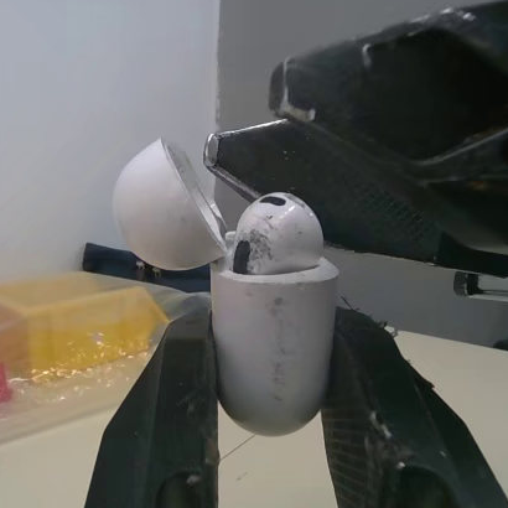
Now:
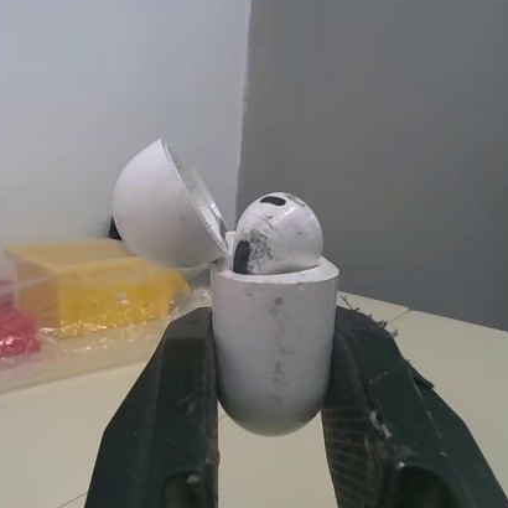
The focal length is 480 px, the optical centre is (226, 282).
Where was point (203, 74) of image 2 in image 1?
[174, 101]
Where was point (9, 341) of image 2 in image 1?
out of view
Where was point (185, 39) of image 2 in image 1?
[153, 66]
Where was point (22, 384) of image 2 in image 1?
out of view
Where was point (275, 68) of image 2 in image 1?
[246, 93]
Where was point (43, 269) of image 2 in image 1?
[13, 312]
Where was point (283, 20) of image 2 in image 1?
[251, 45]
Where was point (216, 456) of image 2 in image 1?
on the gripper
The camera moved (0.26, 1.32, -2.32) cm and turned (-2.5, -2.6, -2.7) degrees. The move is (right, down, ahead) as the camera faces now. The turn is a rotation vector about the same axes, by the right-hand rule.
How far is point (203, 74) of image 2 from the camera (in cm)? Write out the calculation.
In image 1: (174, 101)
Lens distortion: small
Corrected for the turn = (174, 101) rotated by (2.5, 2.6, 2.7) degrees = (204, 76)
Disparity in y = 76 − 74 = 2 px, too small to triangulate
Estimated depth ≈ 83.5 cm
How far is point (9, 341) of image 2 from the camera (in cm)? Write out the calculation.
In image 1: out of view, so can't triangulate
Estimated depth ≈ 41.5 cm
